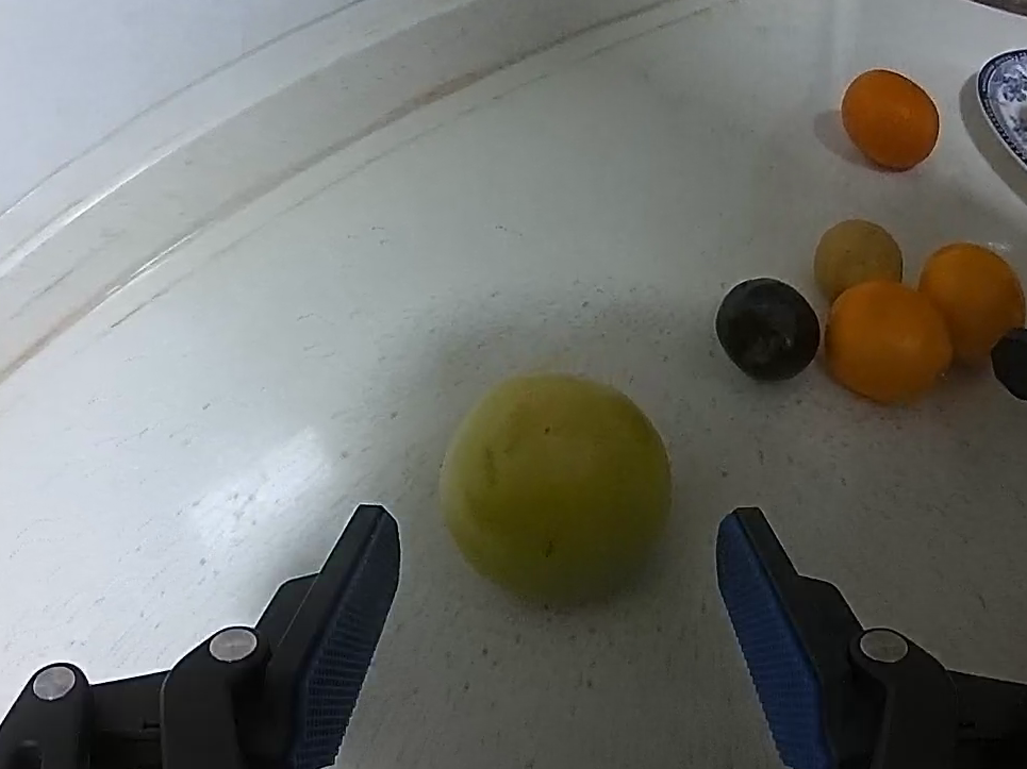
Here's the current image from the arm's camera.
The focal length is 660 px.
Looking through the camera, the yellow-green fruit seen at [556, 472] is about 4.6 inches away.
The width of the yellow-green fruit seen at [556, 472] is 1.8 inches.
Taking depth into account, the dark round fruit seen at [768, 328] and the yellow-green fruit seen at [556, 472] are 2.9 inches apart.
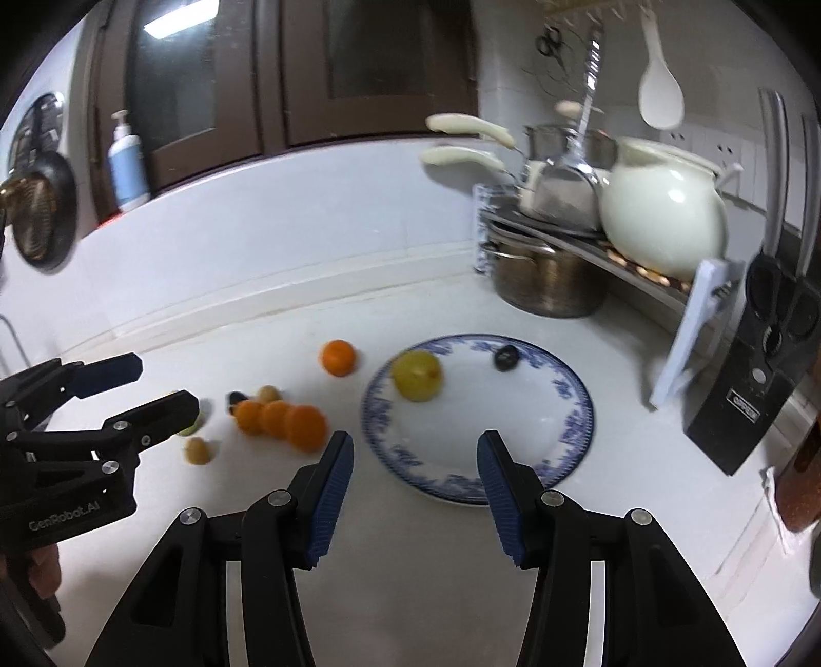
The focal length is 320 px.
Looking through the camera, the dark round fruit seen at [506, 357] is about 12.6 inches away.
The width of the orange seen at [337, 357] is 1.6 inches.
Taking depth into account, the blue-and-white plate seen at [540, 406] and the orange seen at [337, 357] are 8.3 inches apart.
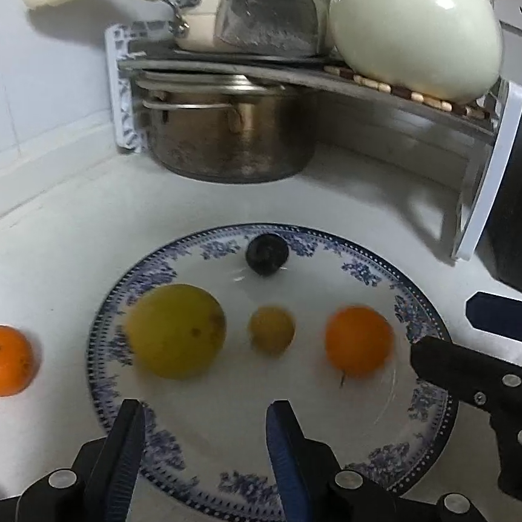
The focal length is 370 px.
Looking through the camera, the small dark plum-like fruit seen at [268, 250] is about 9.5 inches away.
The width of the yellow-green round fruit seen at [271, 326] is 1.0 inches.
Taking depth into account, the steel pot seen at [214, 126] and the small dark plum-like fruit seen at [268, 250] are 6.1 inches apart.
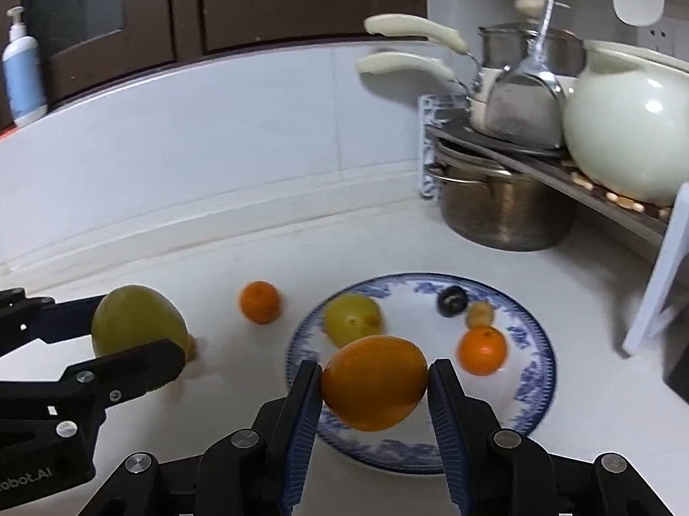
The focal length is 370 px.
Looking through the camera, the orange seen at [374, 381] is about 4.2 inches away.
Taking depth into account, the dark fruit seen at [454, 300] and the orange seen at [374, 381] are 9.1 inches apart.
